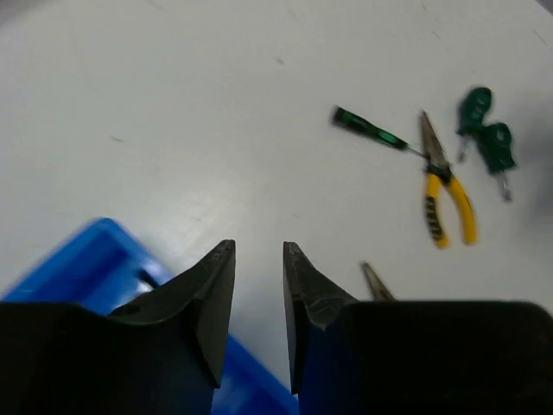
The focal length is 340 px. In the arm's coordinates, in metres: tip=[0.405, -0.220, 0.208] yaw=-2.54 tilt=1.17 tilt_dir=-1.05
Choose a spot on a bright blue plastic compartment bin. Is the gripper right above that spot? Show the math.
Bright blue plastic compartment bin: at (92, 272)
Spot straight below the gripper: (229, 282)
Gap right in the image ≈ -0.117 m
Gap up in the image ≈ 0.003 m
Image right, in the arm's axes = (cos(yaw), sin(yaw)) = (cos(-2.54), sin(-2.54)) = (-0.824, -0.566)
Image up, in the arm's axes = (-sin(yaw), cos(yaw)) = (0.566, -0.824)
Move = gap right × image right + gap up × image up = -0.117 × (-0.824, -0.566) + 0.003 × (0.566, -0.824) = (0.098, 0.064) m
New position = tip + move = (0.405, -0.220) + (0.098, 0.064) = (0.503, -0.156) m
Length of the move = √(0.098² + 0.064²) = 0.117 m
Lined up (within 0.02 m)? 0.117 ≥ 0.02, so no
